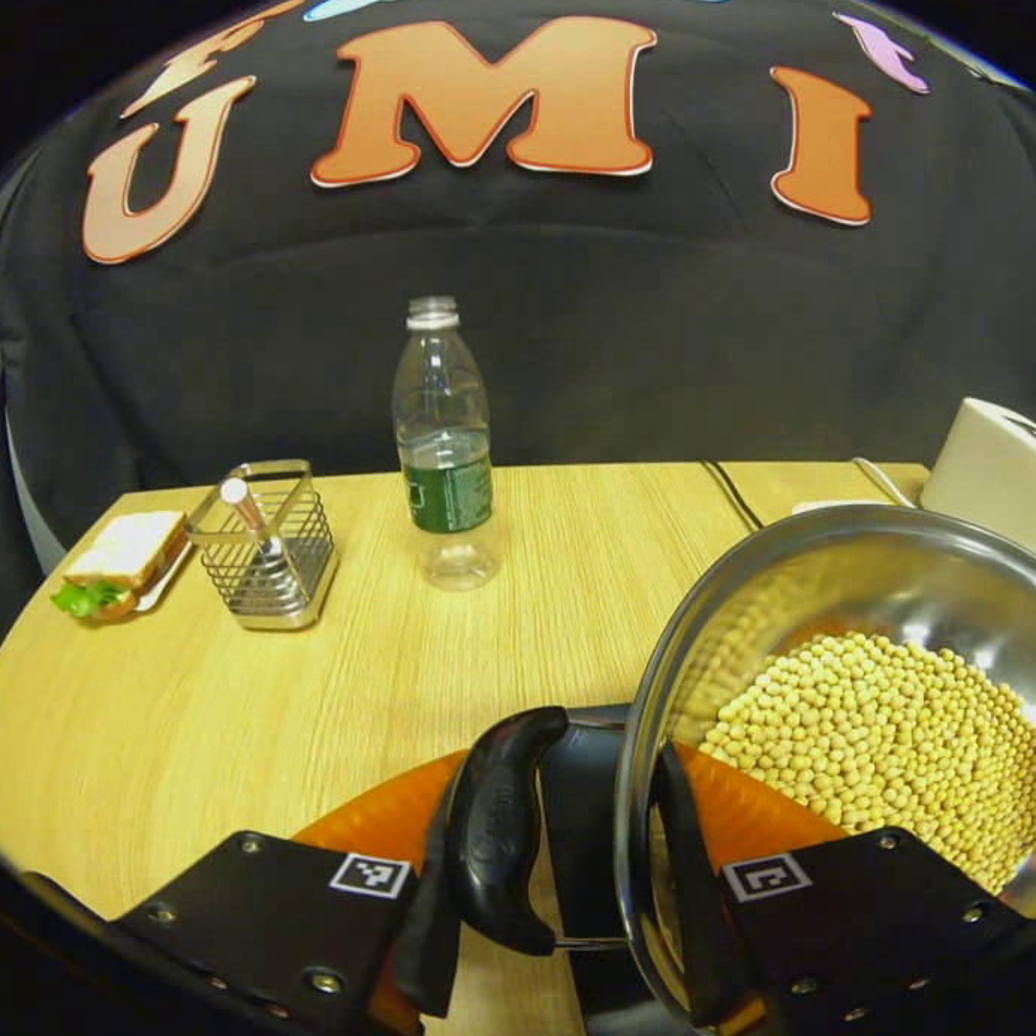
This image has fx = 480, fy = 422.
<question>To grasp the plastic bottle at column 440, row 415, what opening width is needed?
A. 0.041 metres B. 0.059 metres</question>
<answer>B</answer>
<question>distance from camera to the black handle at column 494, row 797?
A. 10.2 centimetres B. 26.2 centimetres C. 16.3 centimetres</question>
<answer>A</answer>
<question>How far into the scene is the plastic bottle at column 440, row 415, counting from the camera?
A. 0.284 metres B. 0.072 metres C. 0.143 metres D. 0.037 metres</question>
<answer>A</answer>
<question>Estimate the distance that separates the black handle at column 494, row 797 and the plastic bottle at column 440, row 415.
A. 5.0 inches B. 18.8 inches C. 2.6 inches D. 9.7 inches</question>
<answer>D</answer>
